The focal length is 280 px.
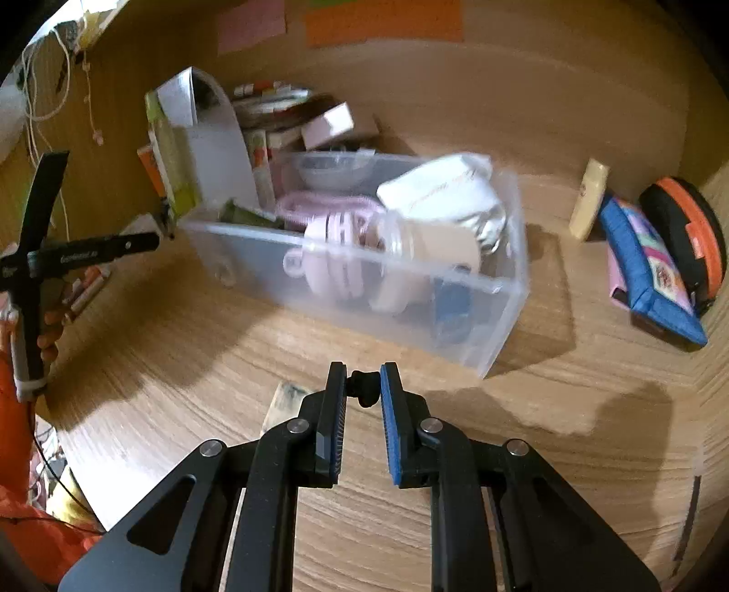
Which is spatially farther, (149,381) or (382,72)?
(382,72)

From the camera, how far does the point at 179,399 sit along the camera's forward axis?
163 millimetres

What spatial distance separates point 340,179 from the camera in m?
0.291

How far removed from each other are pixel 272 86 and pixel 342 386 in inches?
15.92

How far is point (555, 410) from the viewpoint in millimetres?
138

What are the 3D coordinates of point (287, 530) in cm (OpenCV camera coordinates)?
(-1.5, 4.6, 4.1)

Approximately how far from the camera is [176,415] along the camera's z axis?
154mm

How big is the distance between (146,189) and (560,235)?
61.8 centimetres

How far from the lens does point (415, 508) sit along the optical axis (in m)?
0.113

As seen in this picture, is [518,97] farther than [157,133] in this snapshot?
No

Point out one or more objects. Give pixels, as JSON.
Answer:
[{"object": "clear bin", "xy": [456, 309]}]

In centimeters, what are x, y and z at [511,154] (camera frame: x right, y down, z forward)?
(18.7, -18.2, 27.6)

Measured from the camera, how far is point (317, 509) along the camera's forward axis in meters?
0.116

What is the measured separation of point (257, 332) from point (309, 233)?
0.277ft

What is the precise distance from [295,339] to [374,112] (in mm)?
307

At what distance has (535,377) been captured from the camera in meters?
0.157

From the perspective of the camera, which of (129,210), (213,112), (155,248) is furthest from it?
(129,210)

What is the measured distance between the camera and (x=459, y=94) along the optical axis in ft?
0.828
